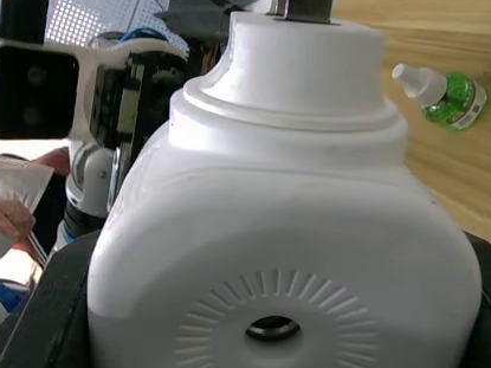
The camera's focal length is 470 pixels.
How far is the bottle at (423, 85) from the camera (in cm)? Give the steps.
Actual size ≈ 7.7 cm
Edge pixels: (393, 70), (479, 114)
Apparent size = √((479 − 393)² + (114 − 70)²) = 97 px
Distance = focal length × actual size ÷ apparent size = 470 × 7.7 ÷ 97 = 37.3 cm
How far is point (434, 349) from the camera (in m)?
0.065
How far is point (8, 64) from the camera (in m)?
0.189
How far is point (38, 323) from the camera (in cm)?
6.4
